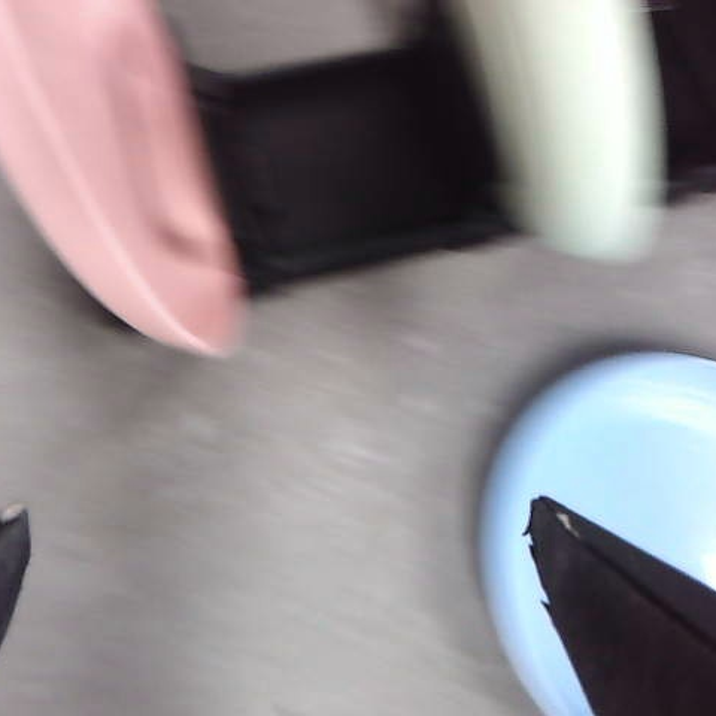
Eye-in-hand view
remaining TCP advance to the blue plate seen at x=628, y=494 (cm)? 18.8 cm
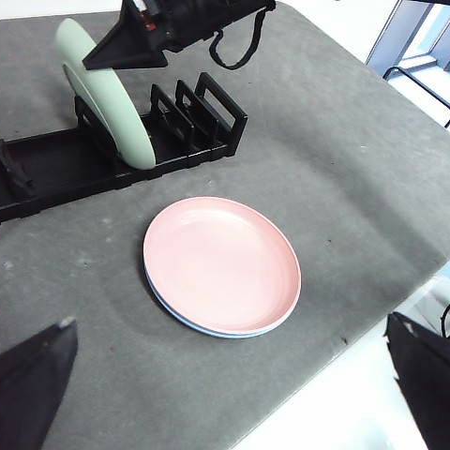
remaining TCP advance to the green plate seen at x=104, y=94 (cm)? 37.4 cm
